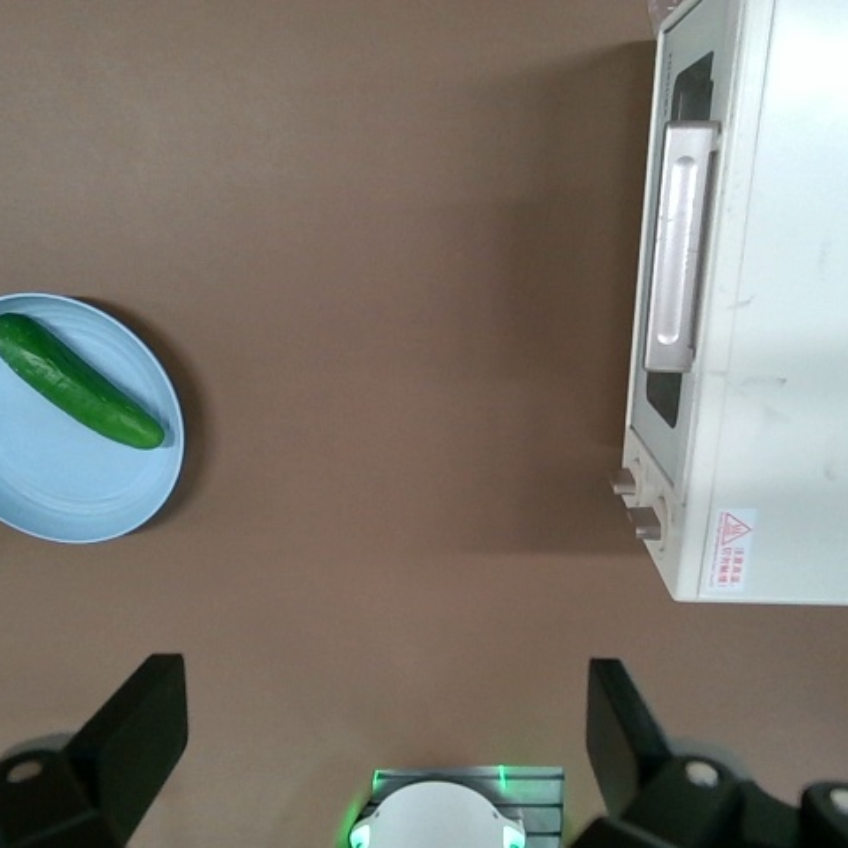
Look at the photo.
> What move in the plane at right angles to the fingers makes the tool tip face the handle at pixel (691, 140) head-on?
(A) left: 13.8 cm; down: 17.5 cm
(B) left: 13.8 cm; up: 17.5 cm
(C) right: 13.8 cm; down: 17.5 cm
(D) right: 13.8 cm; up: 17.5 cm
D
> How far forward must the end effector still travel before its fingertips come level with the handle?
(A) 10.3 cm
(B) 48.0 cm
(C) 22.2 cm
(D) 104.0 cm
C
